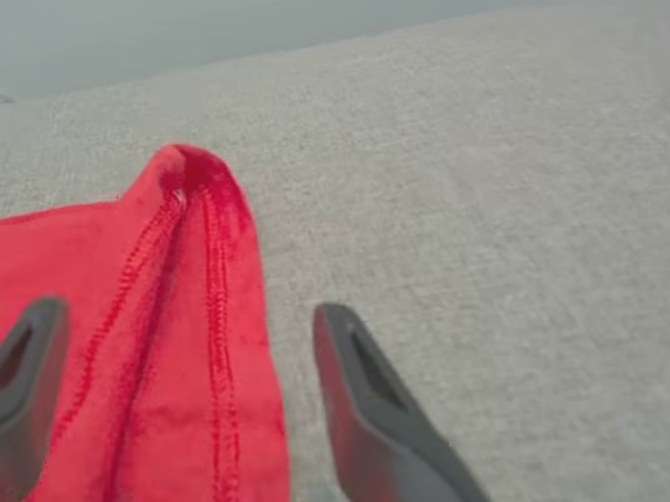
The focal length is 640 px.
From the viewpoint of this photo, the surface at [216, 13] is 57.9 cm away.
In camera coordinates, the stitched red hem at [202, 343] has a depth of 16.7 cm.
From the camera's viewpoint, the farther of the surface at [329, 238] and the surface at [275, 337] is the surface at [329, 238].
